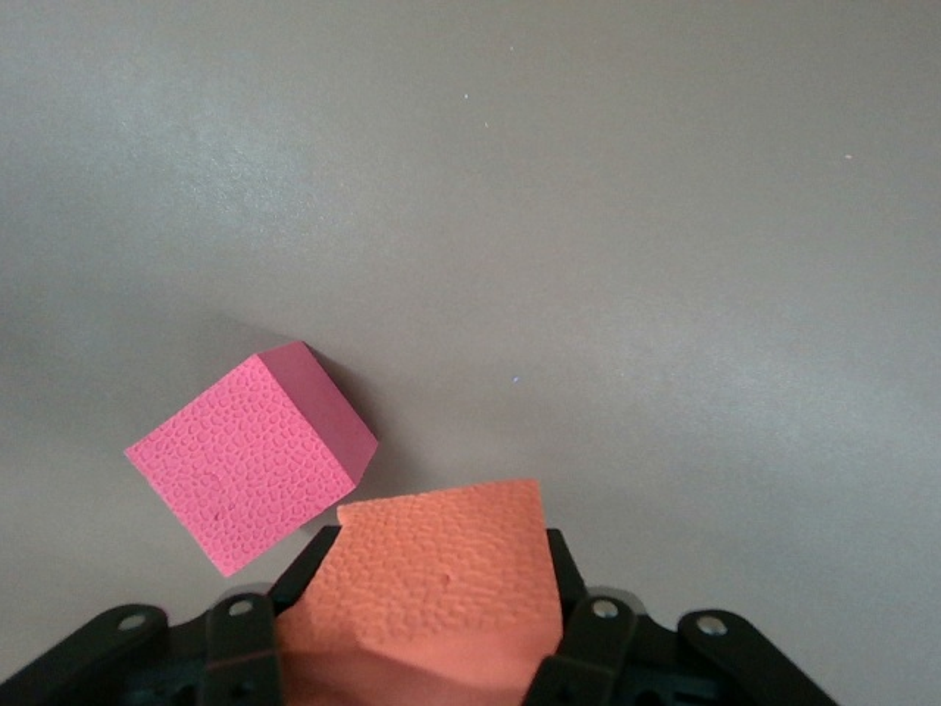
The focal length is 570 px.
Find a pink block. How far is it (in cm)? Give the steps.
Location: (247, 455)
Edges: (177, 516), (341, 393)
Size in the image = √((341 − 177)² + (516 − 393)²) = 205 px
Actual size ≈ 7.9 cm
Distance = focal length × actual size / size in the image = 570 × 7.9 / 205 = 22.0 cm
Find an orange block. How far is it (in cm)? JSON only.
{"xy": [440, 583], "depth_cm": 11.5}
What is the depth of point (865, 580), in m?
0.28
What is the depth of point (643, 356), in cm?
26.3
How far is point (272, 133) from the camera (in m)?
0.25
